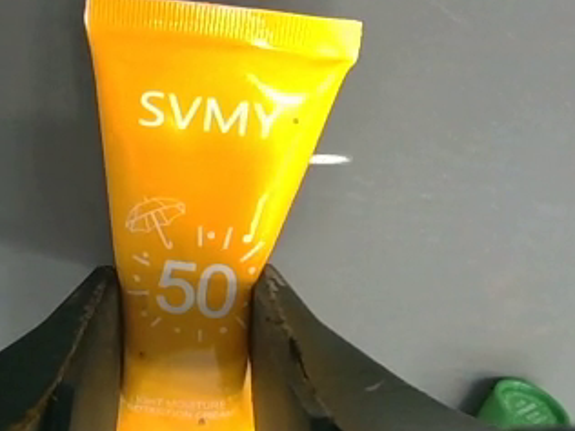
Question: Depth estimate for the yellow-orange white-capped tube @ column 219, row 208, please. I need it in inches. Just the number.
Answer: 4.8

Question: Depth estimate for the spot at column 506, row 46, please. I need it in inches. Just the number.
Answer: 5.5

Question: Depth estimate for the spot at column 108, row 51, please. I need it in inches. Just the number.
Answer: 4.3

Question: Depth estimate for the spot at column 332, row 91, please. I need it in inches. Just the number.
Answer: 4.6

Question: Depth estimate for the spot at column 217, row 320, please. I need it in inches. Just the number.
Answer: 5.2

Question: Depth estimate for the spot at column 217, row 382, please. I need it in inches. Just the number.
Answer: 5.5

